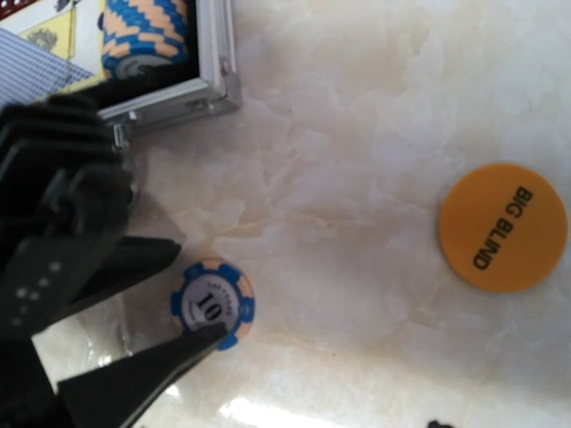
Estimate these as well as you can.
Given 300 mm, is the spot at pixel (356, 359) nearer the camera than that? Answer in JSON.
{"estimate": true}
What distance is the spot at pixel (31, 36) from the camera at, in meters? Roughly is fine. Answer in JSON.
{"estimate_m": 0.22}
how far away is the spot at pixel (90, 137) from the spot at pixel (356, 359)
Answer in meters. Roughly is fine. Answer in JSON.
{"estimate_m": 0.14}
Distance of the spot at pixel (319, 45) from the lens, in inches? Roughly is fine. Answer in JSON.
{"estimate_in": 8}
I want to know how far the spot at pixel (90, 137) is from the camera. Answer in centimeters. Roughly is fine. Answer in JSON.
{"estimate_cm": 8}
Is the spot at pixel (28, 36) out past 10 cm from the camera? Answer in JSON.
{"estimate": true}
